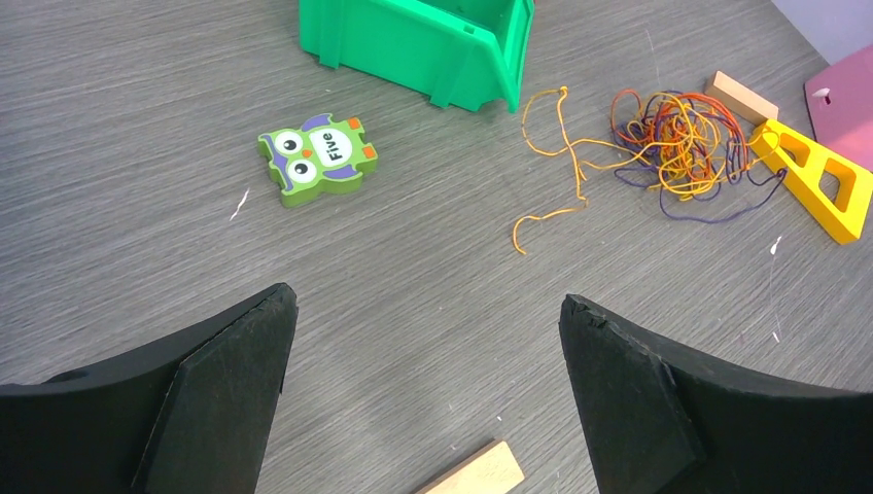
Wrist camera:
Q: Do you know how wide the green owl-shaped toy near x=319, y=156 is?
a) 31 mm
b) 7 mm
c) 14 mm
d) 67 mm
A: d
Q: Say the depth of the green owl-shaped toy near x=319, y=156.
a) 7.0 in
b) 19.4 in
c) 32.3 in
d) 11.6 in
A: d
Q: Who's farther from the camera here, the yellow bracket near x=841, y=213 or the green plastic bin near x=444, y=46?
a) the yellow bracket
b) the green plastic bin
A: a
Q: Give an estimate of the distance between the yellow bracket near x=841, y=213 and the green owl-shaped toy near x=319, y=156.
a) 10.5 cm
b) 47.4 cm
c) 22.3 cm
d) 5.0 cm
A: b
